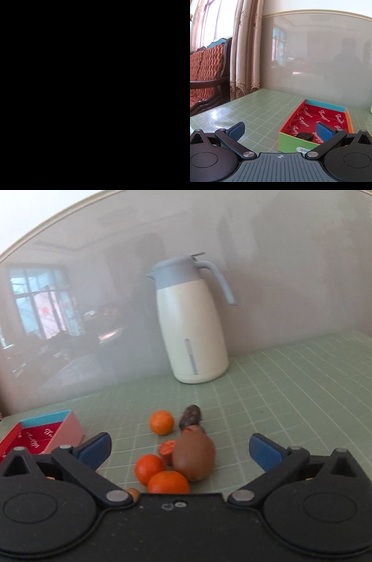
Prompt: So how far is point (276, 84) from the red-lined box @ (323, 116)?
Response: 43 cm.

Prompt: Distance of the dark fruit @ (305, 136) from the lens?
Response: 23 cm.

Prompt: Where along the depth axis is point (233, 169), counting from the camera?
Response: 4 cm.

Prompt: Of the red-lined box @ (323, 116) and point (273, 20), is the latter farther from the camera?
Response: Yes.

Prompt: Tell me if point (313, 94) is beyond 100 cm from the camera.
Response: No.

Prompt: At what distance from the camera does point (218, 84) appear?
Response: 67 cm.

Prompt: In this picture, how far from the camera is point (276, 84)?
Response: 74 cm.

